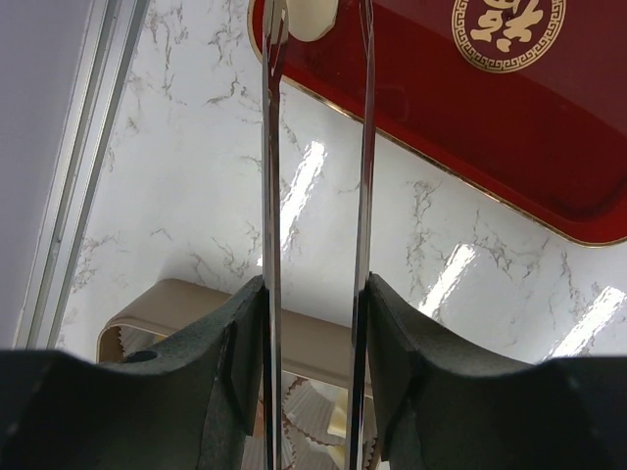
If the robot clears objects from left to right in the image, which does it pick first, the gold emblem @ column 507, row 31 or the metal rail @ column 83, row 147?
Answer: The metal rail
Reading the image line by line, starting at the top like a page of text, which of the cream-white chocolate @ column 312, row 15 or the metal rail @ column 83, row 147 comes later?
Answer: The metal rail
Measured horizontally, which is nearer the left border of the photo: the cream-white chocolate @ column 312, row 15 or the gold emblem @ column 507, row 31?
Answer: The cream-white chocolate
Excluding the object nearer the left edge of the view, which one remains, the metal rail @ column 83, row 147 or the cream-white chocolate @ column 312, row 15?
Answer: The cream-white chocolate
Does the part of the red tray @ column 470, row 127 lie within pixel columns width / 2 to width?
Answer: Yes
